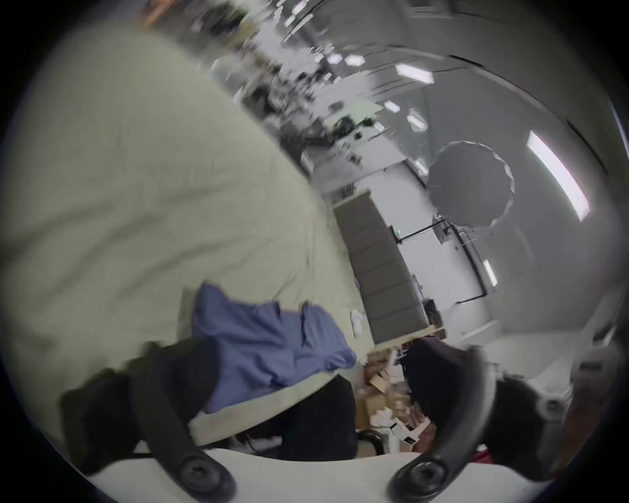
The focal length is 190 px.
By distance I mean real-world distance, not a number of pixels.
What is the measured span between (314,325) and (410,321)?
33.70 inches

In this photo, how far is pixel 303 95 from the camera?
2.836 metres

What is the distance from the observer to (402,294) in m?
1.051

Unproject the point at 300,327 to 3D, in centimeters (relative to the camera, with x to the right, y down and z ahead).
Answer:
(-2.8, 15.6, 36.7)

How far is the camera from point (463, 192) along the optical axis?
1.201m

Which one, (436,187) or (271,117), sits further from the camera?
(271,117)

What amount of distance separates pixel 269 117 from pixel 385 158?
2.106 metres

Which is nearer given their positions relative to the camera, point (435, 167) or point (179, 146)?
point (179, 146)

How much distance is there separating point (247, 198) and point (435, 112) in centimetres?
828.6

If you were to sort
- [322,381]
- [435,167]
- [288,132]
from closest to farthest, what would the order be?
[322,381] → [435,167] → [288,132]

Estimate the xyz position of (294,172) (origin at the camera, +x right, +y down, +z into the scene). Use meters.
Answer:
(-0.108, -0.437, 0.956)

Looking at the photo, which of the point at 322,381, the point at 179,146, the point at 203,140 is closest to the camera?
the point at 179,146

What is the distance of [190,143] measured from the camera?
28.0 cm

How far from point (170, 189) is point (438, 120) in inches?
334.96

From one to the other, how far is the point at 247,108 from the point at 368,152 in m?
2.184

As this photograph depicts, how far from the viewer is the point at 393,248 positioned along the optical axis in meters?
1.171

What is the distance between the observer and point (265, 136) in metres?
0.766

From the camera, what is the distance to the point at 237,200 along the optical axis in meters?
0.369

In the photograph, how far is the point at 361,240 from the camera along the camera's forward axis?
128.8 centimetres

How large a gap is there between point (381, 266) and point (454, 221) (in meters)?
0.850

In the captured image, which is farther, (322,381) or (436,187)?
(436,187)

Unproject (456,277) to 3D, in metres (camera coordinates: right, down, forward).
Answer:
(4.494, 0.796, 4.769)

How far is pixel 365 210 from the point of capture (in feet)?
4.469
